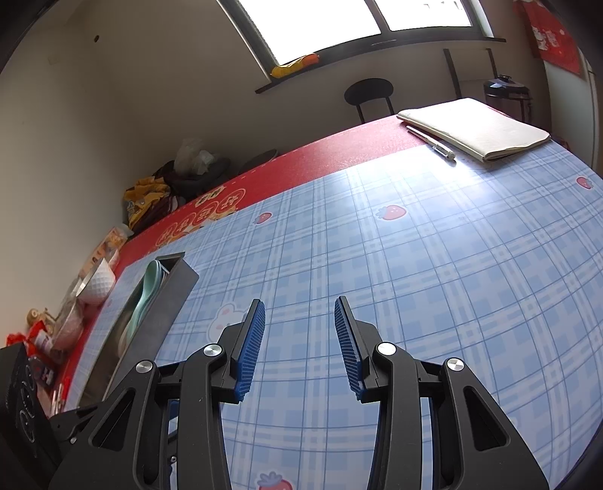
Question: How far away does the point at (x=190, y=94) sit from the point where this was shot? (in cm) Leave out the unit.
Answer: 97.3

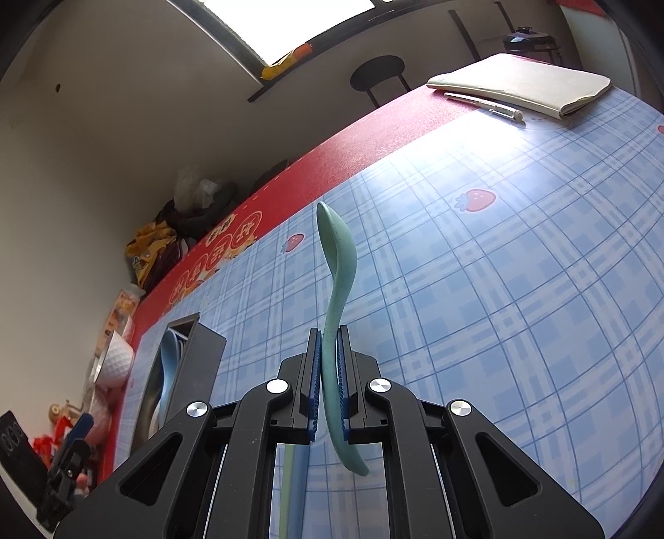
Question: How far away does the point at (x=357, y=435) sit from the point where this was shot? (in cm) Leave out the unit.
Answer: 6.6

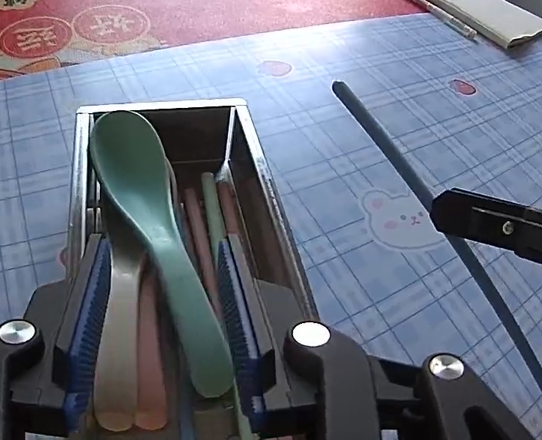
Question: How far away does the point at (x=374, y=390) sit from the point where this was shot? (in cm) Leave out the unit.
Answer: 7.5

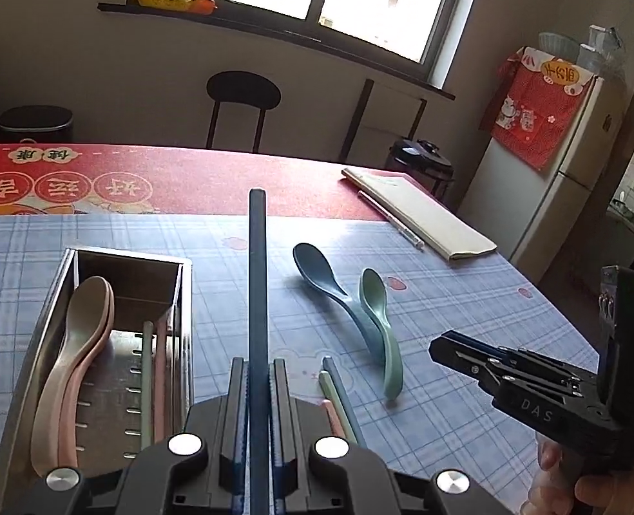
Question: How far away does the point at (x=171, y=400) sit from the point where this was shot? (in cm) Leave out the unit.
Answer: 21.7

